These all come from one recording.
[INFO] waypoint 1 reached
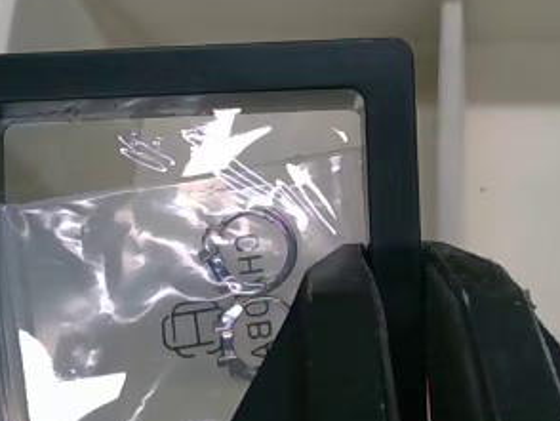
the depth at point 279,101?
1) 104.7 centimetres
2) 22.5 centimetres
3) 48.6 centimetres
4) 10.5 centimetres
4) 10.5 centimetres
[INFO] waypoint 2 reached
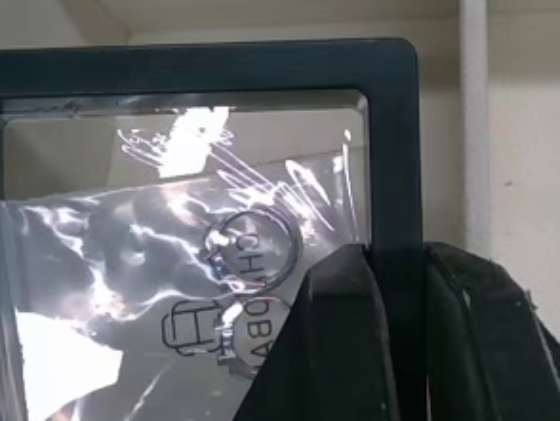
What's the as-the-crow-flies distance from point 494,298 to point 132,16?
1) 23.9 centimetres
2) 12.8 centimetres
2) 12.8 centimetres
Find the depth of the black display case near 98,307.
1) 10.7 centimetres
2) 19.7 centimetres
1) 10.7 centimetres
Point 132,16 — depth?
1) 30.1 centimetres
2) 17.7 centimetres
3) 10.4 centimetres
2) 17.7 centimetres
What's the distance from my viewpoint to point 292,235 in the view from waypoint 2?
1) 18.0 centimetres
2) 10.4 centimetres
2) 10.4 centimetres
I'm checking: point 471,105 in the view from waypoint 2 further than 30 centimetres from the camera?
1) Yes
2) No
2) No
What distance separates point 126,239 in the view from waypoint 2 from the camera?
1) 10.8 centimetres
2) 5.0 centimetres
1) 10.8 centimetres
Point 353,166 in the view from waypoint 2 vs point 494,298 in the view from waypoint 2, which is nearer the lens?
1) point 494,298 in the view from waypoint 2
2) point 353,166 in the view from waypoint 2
1) point 494,298 in the view from waypoint 2
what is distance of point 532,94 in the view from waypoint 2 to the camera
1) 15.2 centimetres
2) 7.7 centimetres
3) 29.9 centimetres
1) 15.2 centimetres
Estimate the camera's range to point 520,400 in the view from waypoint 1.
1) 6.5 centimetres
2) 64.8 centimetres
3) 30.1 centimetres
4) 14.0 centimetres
1) 6.5 centimetres
